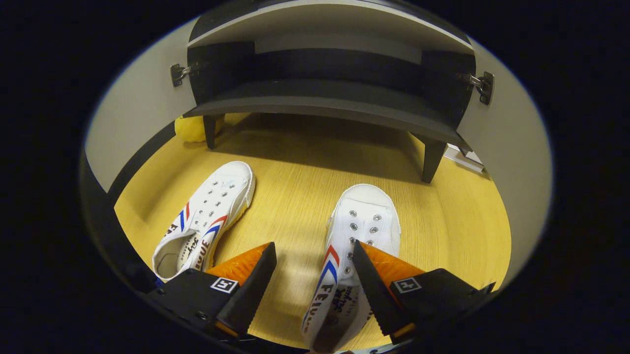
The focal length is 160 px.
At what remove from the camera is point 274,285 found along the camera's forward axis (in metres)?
0.140

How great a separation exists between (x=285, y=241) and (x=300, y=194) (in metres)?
0.080

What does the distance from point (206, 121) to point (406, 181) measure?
418 mm

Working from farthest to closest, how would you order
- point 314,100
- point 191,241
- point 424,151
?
point 424,151 > point 314,100 > point 191,241

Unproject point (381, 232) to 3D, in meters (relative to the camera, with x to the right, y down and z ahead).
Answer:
(0.072, 0.064, 0.154)

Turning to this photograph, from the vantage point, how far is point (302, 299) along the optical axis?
0.130 m

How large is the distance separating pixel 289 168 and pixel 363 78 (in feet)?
1.099

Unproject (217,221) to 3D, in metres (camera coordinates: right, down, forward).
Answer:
(-0.112, 0.052, 0.149)

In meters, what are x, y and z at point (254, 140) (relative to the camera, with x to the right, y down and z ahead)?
(-0.136, -0.101, 0.318)

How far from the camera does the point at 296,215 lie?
0.207 metres

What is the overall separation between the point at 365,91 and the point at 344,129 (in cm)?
12.8

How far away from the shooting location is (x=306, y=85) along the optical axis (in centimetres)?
26.0

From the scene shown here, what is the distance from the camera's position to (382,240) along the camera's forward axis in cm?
14.7

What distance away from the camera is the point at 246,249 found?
0.555 ft

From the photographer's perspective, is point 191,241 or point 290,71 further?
point 290,71

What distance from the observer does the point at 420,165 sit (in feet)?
0.929

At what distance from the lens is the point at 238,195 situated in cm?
18.7

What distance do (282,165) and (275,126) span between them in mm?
156

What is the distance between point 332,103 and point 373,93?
0.126 m

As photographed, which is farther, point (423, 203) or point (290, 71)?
point (290, 71)

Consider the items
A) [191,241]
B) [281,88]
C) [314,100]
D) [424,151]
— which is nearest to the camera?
[191,241]

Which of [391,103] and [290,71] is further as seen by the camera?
[290,71]

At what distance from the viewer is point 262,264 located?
0.102m
